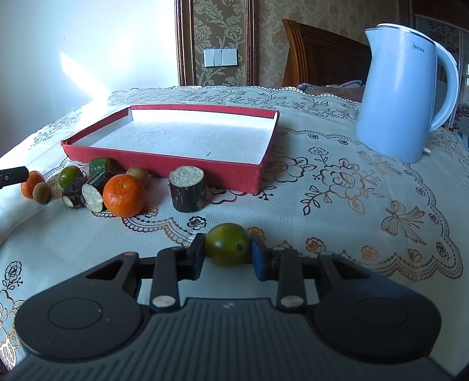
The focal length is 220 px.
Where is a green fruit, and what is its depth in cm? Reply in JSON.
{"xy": [227, 242], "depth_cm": 12.3}
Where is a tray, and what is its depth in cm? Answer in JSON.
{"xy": [228, 142], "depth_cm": 31.8}
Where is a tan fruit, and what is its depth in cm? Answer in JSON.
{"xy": [41, 192], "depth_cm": 20.5}
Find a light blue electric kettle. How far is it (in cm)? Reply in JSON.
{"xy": [396, 119], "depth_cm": 26.6}
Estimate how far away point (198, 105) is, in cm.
38.5
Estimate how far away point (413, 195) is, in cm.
20.6
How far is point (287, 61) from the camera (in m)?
1.135
